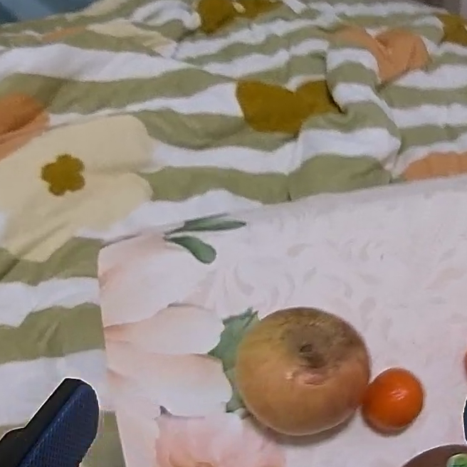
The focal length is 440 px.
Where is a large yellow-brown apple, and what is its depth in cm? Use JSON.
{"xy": [304, 361], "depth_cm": 21.0}
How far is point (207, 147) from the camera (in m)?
0.67
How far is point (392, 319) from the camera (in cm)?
29.7
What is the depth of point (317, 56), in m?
0.82
